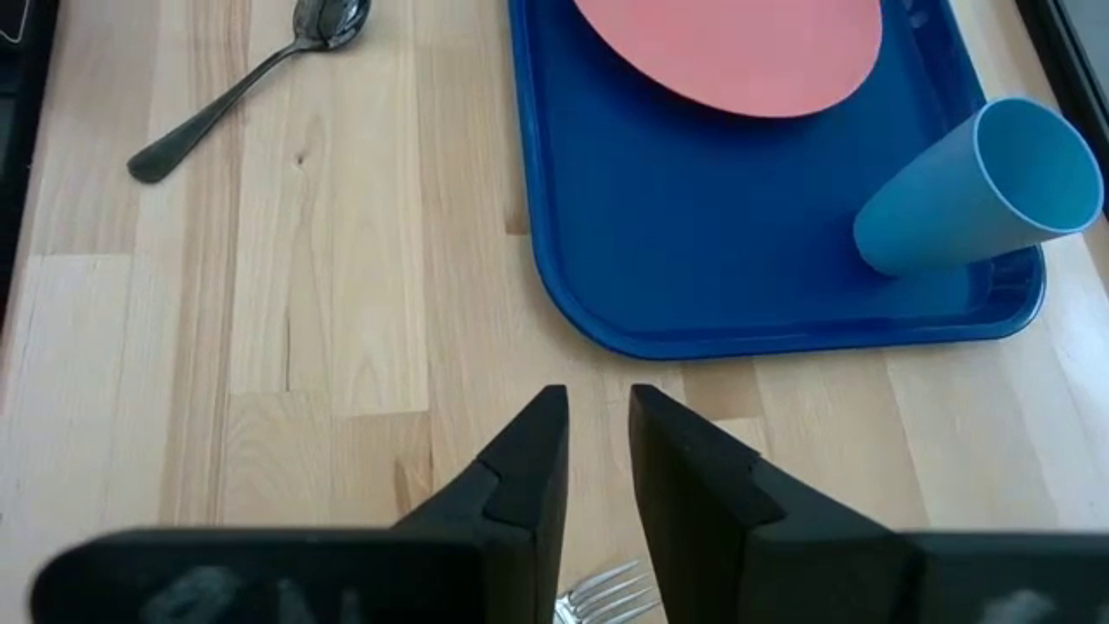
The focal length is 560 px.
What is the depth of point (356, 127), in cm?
32.8
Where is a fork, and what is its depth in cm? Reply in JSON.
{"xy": [610, 598], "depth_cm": 28.6}
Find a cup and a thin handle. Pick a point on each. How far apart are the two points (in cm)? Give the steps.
Cup: at (988, 217), depth: about 28.6 cm
Thin handle: at (156, 162), depth: about 29.6 cm
Offset across the image: about 43.8 cm
Depth offset = 29.6 - 28.6 = 1.0 cm
Straight-line distance = sqrt(offset across the image^2 + depth offset^2) = sqrt(43.8^2 + 1.0^2) = 43.8 cm
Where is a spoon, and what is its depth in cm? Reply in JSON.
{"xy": [321, 25], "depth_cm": 33.1}
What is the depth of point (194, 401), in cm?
27.1
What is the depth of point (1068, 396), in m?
0.39
